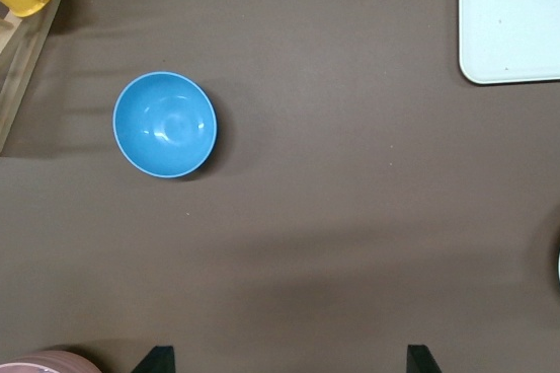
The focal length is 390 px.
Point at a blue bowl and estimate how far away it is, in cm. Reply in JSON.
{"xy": [165, 123], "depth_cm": 54.5}
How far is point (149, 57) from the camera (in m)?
0.543
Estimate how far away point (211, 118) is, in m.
0.529
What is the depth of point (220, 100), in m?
0.550
